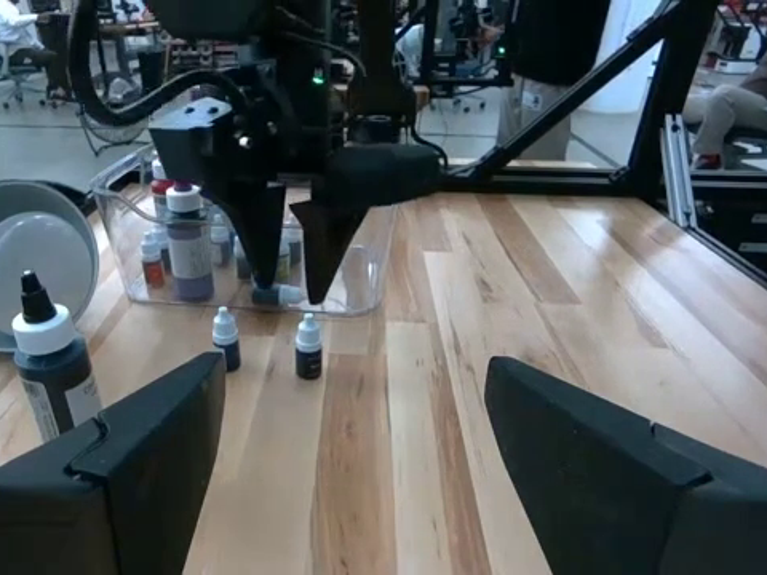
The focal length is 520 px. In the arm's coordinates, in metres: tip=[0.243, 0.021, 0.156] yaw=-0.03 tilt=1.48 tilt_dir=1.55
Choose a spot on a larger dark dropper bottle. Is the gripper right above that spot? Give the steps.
Larger dark dropper bottle: at (53, 360)
Going straight down, the gripper lands: below the image
Error right in the image ~ -0.145 m
Error up in the image ~ 0.126 m
Image right, in the arm's axes = (cos(yaw), sin(yaw)) = (cos(-0.03), sin(-0.03)) = (1.000, -0.030)
Image up, in the arm's axes = (-sin(yaw), cos(yaw)) = (0.030, 1.000)
Move = error right * image right + error up * image up = -0.145 * (1.000, -0.030) + 0.126 * (0.030, 1.000) = (-0.141, 0.130) m
Target = tip + move = (0.243, 0.021) + (-0.141, 0.130) = (0.102, 0.151) m
Length of the move = sqrt((-0.141)**2 + 0.130**2) = 0.192 m
Lined up (within 0.02 m)? 0.192 >= 0.02, so no
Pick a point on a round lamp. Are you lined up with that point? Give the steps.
Round lamp: at (3, 256)
Going straight down, the gripper lands: below the image
Error right in the image ~ -0.234 m
Error up in the image ~ 0.243 m
Image right, in the arm's axes = (cos(yaw), sin(yaw)) = (cos(-0.03), sin(-0.03)) = (1.000, -0.030)
Image up, in the arm's axes = (-sin(yaw), cos(yaw)) = (0.030, 1.000)
Move = error right * image right + error up * image up = -0.234 * (1.000, -0.030) + 0.243 * (0.030, 1.000) = (-0.227, 0.250) m
Target = tip + move = (0.243, 0.021) + (-0.227, 0.250) = (0.016, 0.271) m
Length of the move = sqrt((-0.227)**2 + 0.250**2) = 0.338 m
Lined up (within 0.02 m)? 0.338 >= 0.02, so no
